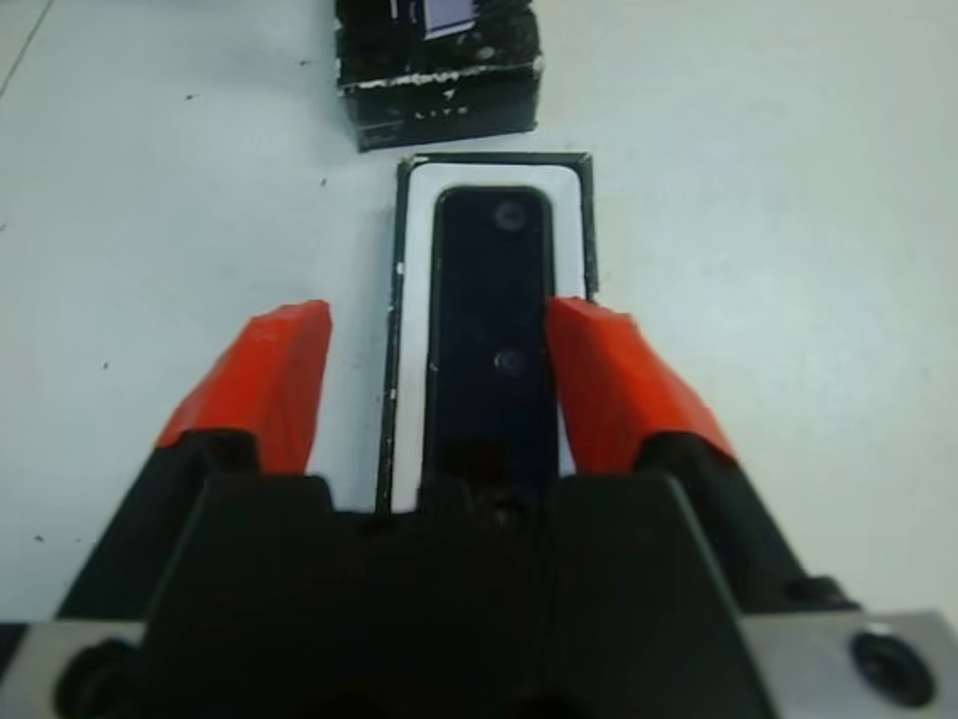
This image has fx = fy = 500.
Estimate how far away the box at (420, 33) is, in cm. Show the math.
Real span ≈ 5.2 cm
Endpoints: (337, 36), (538, 31)
Apparent span = √((538 - 337)² + (36 - 31)²) = 201 px
Depth = focal length × real span / apparent span = 500 × 5.2 / 201 = 12.9 cm
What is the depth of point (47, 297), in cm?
15.1
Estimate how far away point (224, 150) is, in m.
0.158
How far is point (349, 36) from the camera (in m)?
0.133
